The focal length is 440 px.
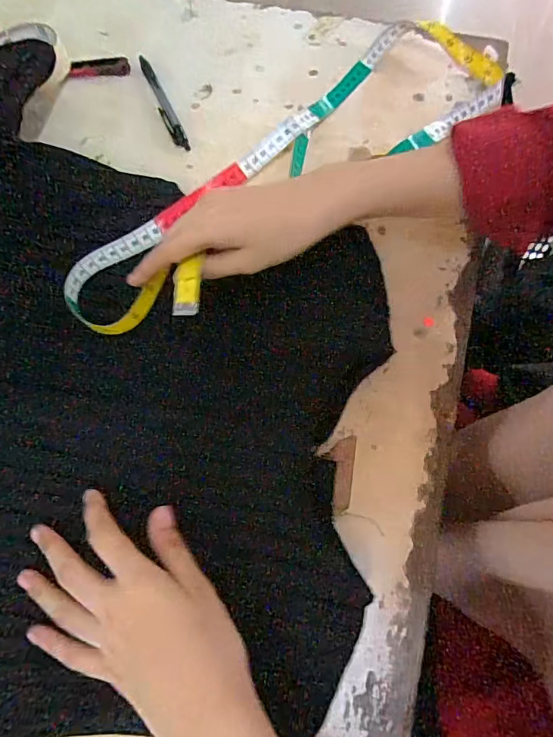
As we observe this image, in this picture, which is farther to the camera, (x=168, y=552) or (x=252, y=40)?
(x=252, y=40)

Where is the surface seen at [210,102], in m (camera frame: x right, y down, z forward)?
(-0.067, -0.271, 0.458)

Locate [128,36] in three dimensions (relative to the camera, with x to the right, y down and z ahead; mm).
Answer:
(-159, -358, 488)

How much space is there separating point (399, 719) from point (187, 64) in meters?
0.587

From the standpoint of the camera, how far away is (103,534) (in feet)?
0.903

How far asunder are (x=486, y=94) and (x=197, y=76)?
29.0 cm

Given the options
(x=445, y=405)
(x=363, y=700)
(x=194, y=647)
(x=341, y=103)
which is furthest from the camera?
(x=341, y=103)

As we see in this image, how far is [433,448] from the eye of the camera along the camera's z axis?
0.318 meters

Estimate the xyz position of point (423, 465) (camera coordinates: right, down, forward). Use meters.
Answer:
(0.105, 0.070, 0.312)

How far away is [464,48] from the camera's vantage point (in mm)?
456

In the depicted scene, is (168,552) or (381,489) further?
(381,489)

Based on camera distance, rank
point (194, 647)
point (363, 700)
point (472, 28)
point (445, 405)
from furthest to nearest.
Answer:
point (472, 28) > point (445, 405) > point (363, 700) > point (194, 647)

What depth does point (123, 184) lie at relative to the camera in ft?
1.319

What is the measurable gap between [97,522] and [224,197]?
0.743ft

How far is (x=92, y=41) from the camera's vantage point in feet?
1.609

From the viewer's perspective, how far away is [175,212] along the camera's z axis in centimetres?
37.2

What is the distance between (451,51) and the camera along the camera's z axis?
18.11 inches

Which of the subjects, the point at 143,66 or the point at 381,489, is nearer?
the point at 381,489

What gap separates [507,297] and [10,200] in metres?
0.428

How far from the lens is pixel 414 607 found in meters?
0.281

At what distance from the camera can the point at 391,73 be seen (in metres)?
0.464

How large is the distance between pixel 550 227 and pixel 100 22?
52.0 cm

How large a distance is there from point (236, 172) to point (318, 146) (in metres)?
0.087
